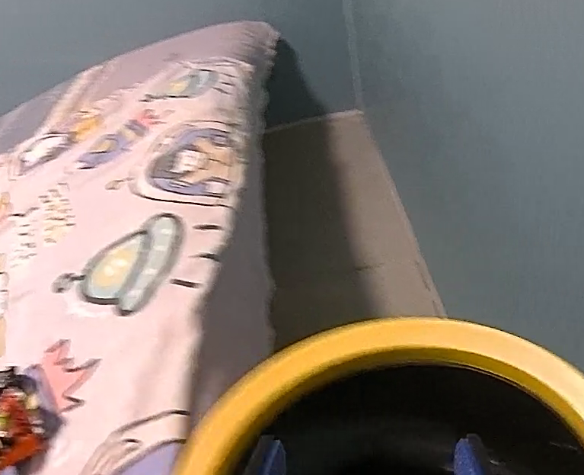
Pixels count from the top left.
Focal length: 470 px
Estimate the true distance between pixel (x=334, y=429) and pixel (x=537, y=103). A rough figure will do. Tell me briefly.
Just about 324mm.
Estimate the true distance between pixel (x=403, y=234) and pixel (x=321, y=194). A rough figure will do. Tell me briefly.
Just about 328mm.
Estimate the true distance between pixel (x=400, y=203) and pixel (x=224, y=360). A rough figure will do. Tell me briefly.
Just about 922mm.
